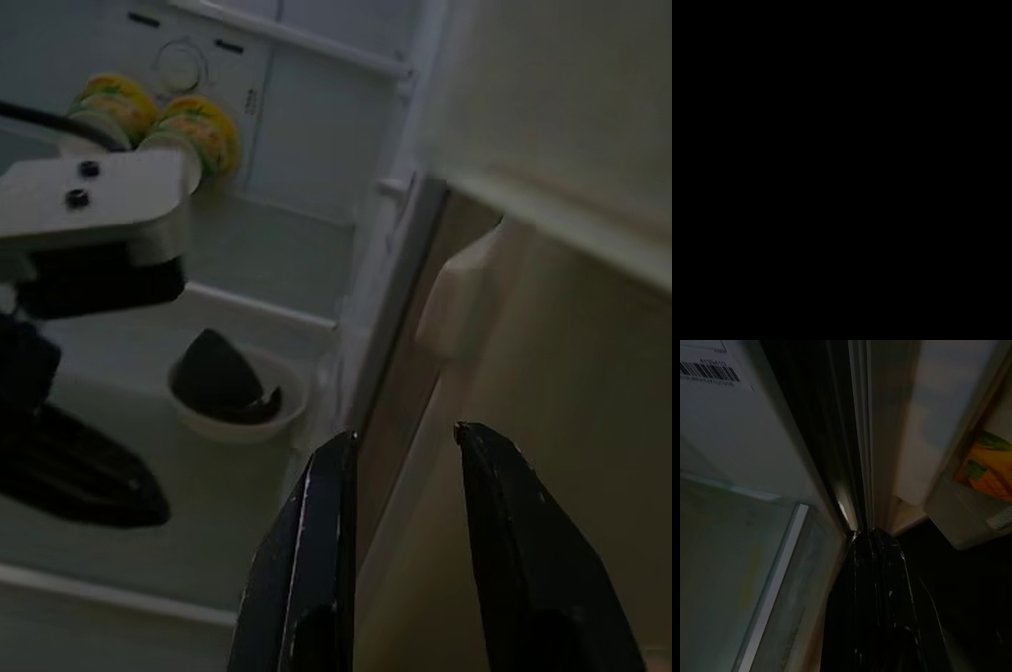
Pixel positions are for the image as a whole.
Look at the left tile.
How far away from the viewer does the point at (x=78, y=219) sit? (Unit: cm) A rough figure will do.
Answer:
14
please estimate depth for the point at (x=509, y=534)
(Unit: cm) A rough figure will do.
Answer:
8
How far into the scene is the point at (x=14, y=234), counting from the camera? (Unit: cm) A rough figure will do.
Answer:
14
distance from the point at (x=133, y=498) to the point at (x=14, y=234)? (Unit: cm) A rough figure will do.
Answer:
9
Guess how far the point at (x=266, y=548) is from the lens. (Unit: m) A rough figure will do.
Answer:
0.08
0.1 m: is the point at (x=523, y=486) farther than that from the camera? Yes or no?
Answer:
no
